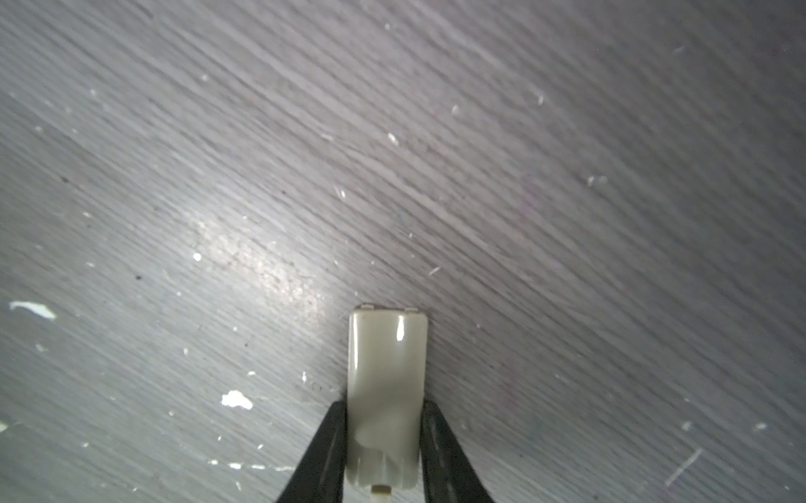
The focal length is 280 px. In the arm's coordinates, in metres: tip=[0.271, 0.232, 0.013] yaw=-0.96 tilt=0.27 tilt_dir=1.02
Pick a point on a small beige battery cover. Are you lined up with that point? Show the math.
Small beige battery cover: pixel (386, 361)
Where the gripper would land: (382, 415)
Error right in the picture ≈ 0.001 m
Error up in the picture ≈ 0.021 m
Picture right, in the arm's axes = (cos(yaw), sin(yaw)) = (cos(-0.96), sin(-0.96)) = (0.574, -0.819)
Picture up, in the arm's axes = (-sin(yaw), cos(yaw)) = (0.819, 0.574)
Move = error right · picture right + error up · picture up = 0.001 · (0.574, -0.819) + 0.021 · (0.819, 0.574) = (0.018, 0.011) m
New position = tip + move = (0.271, 0.232) + (0.018, 0.011) = (0.289, 0.243) m
Distance to move = √(0.018² + 0.011²) = 0.021 m
Lined up (within 0.02 m)? 0.021 ≥ 0.02, so no
